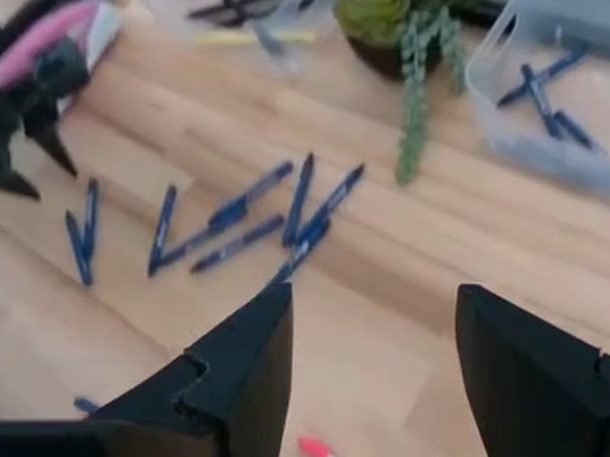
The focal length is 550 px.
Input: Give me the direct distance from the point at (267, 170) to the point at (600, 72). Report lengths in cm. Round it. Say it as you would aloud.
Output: twenty-nine centimetres
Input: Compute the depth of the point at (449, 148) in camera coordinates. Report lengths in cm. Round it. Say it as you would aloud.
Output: forty-five centimetres
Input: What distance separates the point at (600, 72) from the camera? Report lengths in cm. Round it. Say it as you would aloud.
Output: forty-four centimetres
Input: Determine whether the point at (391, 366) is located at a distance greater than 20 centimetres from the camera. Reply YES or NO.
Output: YES
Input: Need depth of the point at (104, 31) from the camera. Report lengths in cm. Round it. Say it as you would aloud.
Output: sixty-three centimetres
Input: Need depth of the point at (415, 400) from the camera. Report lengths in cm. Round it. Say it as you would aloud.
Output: thirty-seven centimetres
